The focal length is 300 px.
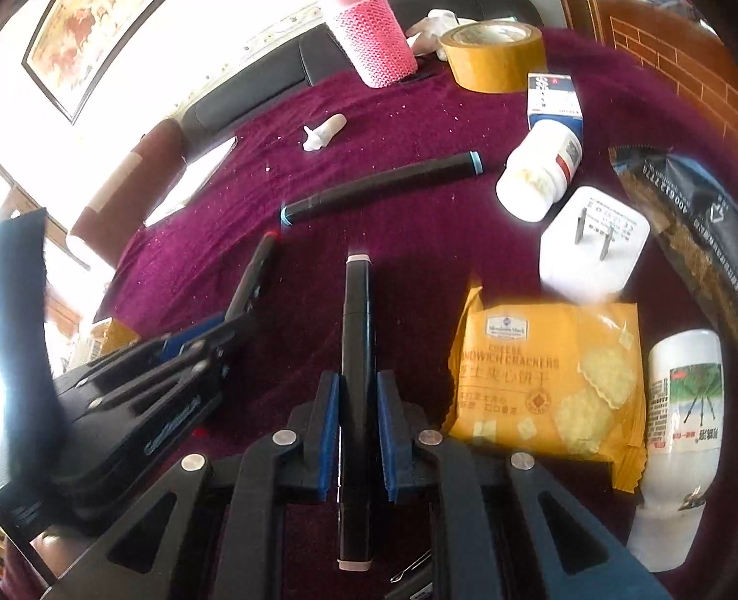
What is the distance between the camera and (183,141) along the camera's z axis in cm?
125.2

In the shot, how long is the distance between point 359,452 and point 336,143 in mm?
268

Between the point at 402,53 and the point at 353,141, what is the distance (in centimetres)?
16.2

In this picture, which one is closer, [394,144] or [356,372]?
[356,372]

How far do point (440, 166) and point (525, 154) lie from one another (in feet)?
0.193

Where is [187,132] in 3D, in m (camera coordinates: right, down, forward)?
(-0.968, -0.915, 1.222)

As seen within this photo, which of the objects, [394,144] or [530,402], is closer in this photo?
[530,402]

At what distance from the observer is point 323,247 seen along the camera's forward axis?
7.46 inches

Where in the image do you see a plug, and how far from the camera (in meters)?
(591, 243), 0.091 meters

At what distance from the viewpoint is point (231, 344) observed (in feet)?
0.488

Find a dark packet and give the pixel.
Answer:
(694, 228)

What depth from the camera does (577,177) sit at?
0.128 m

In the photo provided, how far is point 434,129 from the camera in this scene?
0.213 meters

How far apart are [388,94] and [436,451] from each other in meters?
0.351

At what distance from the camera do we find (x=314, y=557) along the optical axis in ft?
0.306

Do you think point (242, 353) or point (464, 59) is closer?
point (242, 353)

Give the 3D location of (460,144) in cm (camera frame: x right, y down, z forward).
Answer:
(6.7, -11.2, 19.0)

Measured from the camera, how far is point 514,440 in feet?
0.241

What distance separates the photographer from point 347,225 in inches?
7.52
